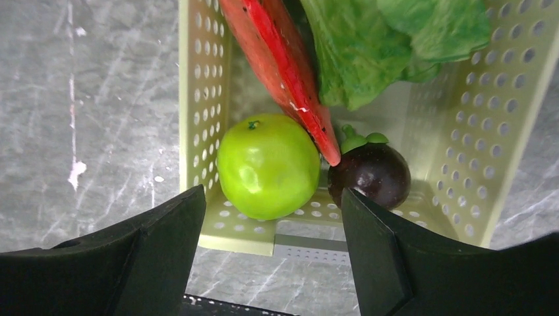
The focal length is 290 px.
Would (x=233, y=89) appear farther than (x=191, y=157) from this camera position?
Yes

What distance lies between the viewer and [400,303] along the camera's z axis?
0.241ft

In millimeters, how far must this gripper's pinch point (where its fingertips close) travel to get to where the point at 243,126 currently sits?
71

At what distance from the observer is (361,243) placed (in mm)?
108

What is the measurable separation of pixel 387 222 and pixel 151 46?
0.239 metres

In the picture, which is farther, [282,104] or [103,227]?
[103,227]

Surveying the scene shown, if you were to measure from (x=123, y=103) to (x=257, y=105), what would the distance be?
0.122 metres

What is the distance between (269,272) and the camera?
0.307 m

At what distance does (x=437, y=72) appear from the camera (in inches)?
7.12

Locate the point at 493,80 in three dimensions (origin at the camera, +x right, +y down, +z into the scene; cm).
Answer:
(14.3, -5.2, 19.3)

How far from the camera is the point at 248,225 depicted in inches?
8.39

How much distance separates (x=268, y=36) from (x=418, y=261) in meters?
0.139

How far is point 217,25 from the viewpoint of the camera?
0.654 feet

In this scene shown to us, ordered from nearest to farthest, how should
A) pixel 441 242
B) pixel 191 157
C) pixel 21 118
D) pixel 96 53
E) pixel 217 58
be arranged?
pixel 441 242, pixel 191 157, pixel 217 58, pixel 96 53, pixel 21 118

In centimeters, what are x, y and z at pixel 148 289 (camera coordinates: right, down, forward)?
(-4.2, 4.1, 8.7)

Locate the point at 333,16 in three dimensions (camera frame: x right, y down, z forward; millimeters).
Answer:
(29, -82, 168)

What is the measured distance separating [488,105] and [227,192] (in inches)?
7.59

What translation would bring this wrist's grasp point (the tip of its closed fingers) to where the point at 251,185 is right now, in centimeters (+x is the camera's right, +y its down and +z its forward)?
(-1.6, 0.0, 4.3)

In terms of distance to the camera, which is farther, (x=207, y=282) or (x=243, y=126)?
(x=207, y=282)

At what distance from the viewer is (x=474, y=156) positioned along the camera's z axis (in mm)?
205

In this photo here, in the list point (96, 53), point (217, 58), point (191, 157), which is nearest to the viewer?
point (191, 157)

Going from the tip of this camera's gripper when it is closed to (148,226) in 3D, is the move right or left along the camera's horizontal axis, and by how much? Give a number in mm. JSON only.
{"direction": "left", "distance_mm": 37}

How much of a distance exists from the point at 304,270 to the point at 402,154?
15.7cm

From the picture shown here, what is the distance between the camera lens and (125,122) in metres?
0.263

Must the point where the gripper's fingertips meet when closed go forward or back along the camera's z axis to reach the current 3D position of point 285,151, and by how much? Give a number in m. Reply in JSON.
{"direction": "forward", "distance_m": 0.041}

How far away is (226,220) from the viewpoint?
8.49 inches

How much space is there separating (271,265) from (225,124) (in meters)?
0.158
